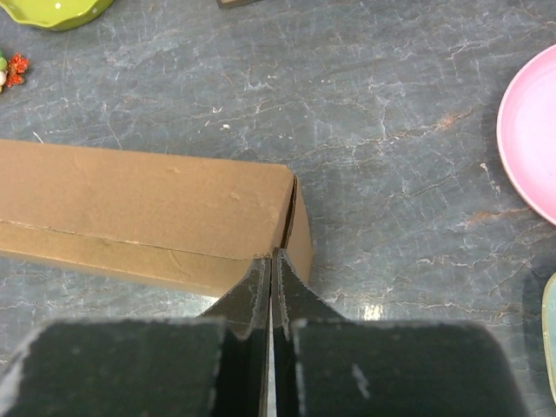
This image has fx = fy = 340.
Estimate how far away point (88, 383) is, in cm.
3.0
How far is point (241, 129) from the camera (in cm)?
37.5
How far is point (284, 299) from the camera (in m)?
0.090
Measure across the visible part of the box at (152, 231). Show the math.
Physical size ≈ 6.8 cm
Edge pixels: (148, 283), (160, 154)
Apparent size = √((160 − 148)² + (283 − 154)²) = 130 px
